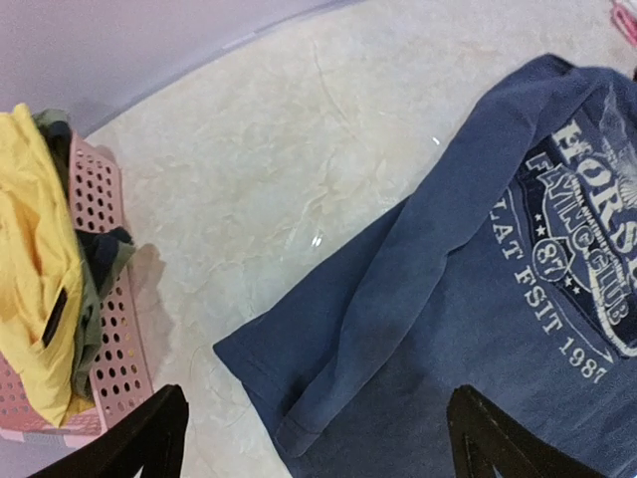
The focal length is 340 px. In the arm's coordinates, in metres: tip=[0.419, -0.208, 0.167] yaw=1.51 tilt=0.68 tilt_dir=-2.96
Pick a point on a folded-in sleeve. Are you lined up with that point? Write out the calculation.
Folded-in sleeve: pixel (398, 299)
Where the gripper would land if lowered straight down: (355, 349)
Error right in the picture ≈ 0.033 m
Error up in the picture ≈ 0.038 m
Picture right, in the arm's axes = (cos(yaw), sin(yaw)) = (cos(1.51), sin(1.51)) = (0.061, 0.998)
Picture up, in the arm's axes = (-sin(yaw), cos(yaw)) = (-0.998, 0.061)
Move = error right · picture right + error up · picture up = 0.033 · (0.061, 0.998) + 0.038 · (-0.998, 0.061) = (-0.036, 0.035) m
Target = tip + move = (0.419, -0.208) + (-0.036, 0.035) = (0.383, -0.173) m
Length of the move = √((-0.036)² + 0.035²) = 0.050 m
Lined up (within 0.02 m)? 0.050 ≥ 0.02, so no
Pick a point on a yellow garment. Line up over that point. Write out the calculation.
Yellow garment: pixel (30, 269)
Where the gripper would land if lowered straight down: (355, 349)
Error right in the picture ≈ -0.212 m
Error up in the picture ≈ 0.045 m
Picture right, in the arm's axes = (cos(yaw), sin(yaw)) = (cos(1.51), sin(1.51)) = (0.061, 0.998)
Picture up, in the arm's axes = (-sin(yaw), cos(yaw)) = (-0.998, 0.061)
Move = error right · picture right + error up · picture up = -0.212 · (0.061, 0.998) + 0.045 · (-0.998, 0.061) = (-0.058, -0.209) m
Target = tip + move = (0.419, -0.208) + (-0.058, -0.209) = (0.361, -0.417) m
Length of the move = √((-0.058)² + (-0.209)²) = 0.217 m
Already lined up (within 0.02 m)? 0.217 ≥ 0.02, so no
